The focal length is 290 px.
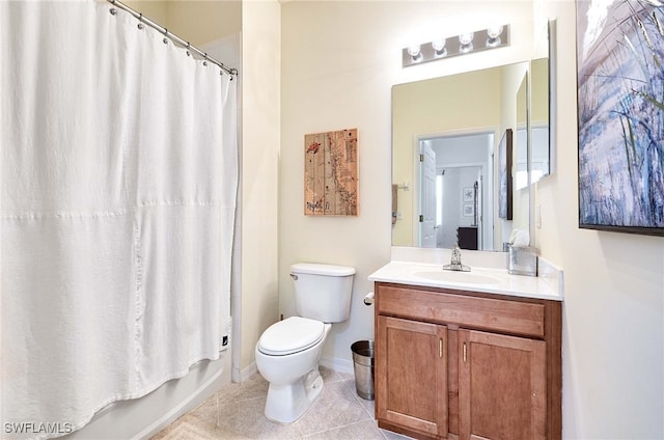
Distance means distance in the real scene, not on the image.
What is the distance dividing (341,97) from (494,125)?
41.1 inches

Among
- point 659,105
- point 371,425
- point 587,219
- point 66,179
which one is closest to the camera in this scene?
point 659,105

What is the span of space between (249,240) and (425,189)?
1.26 meters

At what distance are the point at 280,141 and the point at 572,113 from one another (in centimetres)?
187

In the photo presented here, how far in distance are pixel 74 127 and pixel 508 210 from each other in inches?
86.4

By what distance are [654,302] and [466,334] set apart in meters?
0.84

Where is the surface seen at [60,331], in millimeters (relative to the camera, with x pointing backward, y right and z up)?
(-1124, -1039, -427)

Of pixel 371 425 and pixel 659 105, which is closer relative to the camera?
pixel 659 105

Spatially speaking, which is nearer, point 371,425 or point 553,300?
point 553,300

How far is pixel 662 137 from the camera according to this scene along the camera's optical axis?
1.76 feet

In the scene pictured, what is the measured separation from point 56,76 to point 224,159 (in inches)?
35.1

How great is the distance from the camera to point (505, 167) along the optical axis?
1769mm

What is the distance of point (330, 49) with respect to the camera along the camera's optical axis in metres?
2.21

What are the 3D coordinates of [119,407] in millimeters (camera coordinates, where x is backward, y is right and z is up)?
(-1348, -974, -859)

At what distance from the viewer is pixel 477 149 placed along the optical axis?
5.99 feet

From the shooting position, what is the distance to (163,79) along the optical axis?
1.51m

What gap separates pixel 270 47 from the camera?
89.7 inches

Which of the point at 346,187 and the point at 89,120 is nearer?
the point at 89,120

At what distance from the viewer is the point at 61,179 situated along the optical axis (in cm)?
113

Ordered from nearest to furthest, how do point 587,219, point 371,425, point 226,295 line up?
point 587,219 < point 371,425 < point 226,295

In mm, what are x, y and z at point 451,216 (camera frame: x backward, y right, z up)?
(-1912, 780, 24)

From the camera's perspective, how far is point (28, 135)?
106 centimetres

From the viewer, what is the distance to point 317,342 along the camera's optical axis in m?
1.71
